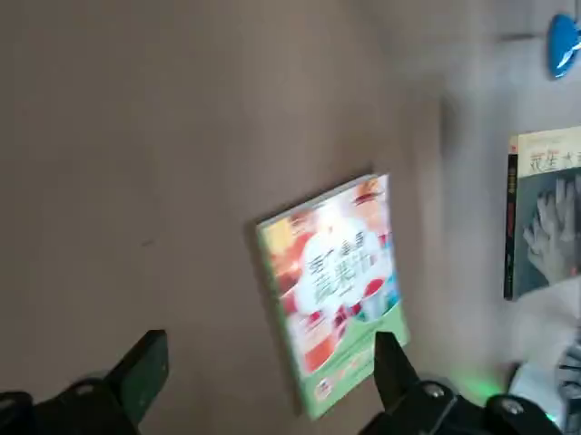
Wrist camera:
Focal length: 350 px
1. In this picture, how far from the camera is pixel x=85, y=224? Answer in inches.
roughly 9.6 in
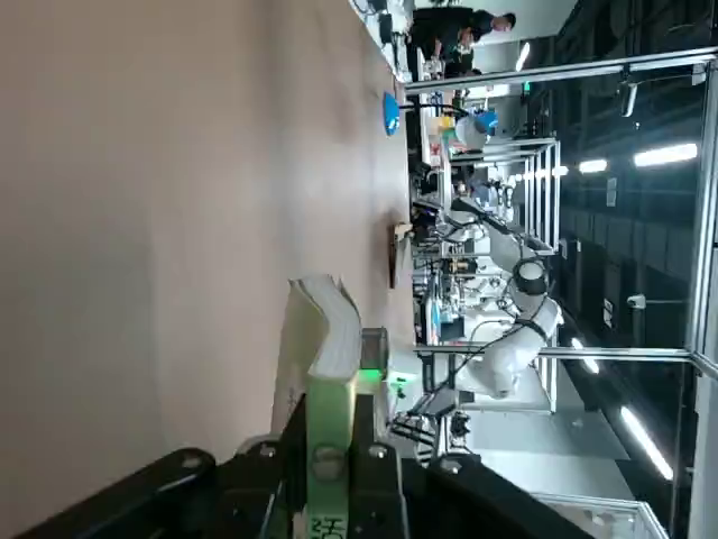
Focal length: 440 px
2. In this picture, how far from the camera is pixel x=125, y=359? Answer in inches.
roughly 13.3 in
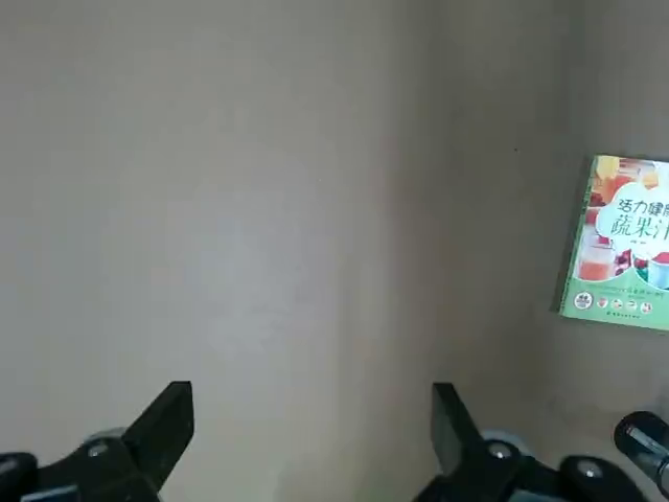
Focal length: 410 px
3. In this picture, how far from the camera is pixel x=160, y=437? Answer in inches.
roughly 4.5 in
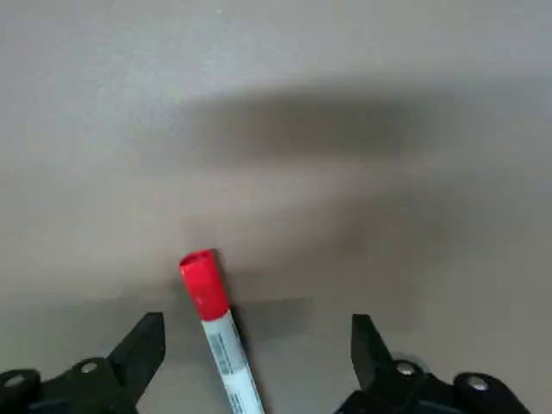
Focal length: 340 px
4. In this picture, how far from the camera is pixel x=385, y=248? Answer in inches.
roughly 6.3 in
